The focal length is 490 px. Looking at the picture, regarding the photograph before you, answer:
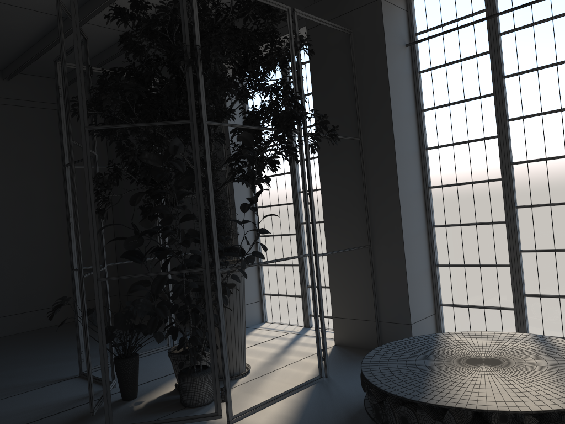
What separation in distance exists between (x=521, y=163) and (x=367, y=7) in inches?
86.4

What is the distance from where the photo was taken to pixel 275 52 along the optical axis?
16.9 feet

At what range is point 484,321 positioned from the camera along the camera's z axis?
16.3 feet

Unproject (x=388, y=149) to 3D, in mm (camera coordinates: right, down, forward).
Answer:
(1074, -631, 4975)

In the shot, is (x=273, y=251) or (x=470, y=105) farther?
(x=273, y=251)

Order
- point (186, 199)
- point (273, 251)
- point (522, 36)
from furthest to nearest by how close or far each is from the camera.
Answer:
point (186, 199)
point (273, 251)
point (522, 36)

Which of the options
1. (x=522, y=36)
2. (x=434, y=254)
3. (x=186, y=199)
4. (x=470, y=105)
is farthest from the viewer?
(x=186, y=199)

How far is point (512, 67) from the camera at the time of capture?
15.3 feet

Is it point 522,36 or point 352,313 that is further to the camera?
point 352,313

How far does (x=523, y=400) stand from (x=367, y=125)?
3.15m

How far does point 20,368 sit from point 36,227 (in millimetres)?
3183

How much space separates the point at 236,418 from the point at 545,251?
314 centimetres

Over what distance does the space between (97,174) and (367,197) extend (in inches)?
105

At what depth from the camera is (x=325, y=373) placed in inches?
176

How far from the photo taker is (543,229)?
455 centimetres

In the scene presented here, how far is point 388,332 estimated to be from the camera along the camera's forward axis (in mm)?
5082

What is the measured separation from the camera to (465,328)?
16.8 feet

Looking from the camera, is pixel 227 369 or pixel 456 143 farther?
pixel 456 143

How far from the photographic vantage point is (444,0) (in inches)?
200

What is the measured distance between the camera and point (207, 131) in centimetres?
368

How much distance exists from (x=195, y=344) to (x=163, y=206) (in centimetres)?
116

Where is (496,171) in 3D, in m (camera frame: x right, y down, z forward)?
(2.10, -0.39, 4.81)

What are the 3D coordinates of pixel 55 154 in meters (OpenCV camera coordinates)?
(-4.00, -1.02, 8.62)
